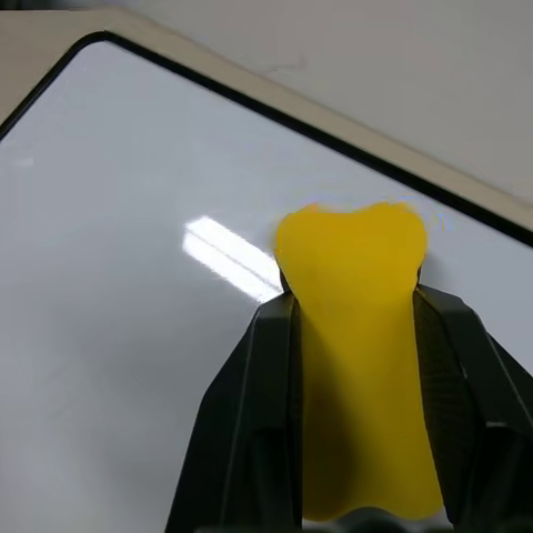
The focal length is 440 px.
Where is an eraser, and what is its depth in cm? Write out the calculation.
Pixel: (351, 254)
Endpoints: (348, 212), (368, 507)
Span in pixels = sqrt((368 - 348)^2 + (507 - 212)^2) = 296 px
True span: about 6.3 cm
Depth = focal length * true span / span in pixels = 440 * 6.3 / 296 = 9.4 cm
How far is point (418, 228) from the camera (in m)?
0.102
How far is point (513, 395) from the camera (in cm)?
6.5
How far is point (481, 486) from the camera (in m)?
0.066
